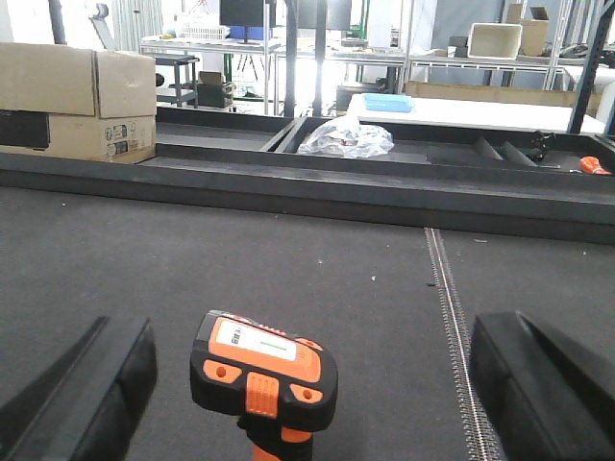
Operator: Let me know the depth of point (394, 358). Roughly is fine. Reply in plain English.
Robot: Around 23 inches.
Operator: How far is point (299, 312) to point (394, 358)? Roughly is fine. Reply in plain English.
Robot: About 6 inches apart.
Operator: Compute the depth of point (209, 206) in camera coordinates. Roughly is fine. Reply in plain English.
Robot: Depth: 38 inches.
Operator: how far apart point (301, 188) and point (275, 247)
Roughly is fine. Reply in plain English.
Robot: It comes to 6 inches.
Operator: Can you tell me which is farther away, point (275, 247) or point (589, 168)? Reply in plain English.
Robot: Probably point (589, 168).
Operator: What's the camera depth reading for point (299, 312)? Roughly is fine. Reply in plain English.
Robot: It's 26 inches away.
